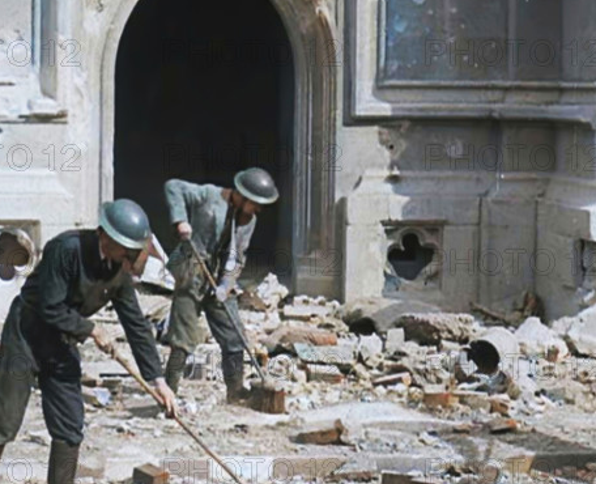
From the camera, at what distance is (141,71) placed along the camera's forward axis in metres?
20.1

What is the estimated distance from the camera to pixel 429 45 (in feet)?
52.2

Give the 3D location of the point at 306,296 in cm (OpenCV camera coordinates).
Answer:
(7, 43, 1591)

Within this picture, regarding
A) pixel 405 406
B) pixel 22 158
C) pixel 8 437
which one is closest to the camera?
pixel 8 437

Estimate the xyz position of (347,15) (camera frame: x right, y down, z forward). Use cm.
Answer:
(39, -181, 1588)

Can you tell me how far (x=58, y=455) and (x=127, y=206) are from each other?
4.03 feet

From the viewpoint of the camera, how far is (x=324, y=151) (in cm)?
1596

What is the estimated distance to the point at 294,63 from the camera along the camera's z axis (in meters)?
16.2

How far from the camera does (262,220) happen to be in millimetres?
18422

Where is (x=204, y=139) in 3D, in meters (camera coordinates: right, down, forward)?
(-0.94, -1.04, 20.08)

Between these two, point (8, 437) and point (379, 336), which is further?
point (379, 336)

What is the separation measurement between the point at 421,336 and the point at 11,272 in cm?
322

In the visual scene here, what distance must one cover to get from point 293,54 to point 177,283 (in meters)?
4.46

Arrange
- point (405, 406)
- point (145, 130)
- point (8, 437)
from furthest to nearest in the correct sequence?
1. point (145, 130)
2. point (405, 406)
3. point (8, 437)

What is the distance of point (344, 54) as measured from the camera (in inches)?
627

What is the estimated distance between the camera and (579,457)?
1105 centimetres

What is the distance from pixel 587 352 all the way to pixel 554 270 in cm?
144

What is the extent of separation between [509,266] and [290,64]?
113 inches

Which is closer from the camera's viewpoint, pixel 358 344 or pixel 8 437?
pixel 8 437

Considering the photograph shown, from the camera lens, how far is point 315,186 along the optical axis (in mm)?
16049

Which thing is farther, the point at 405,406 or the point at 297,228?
the point at 297,228

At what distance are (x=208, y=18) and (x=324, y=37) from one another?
161 inches
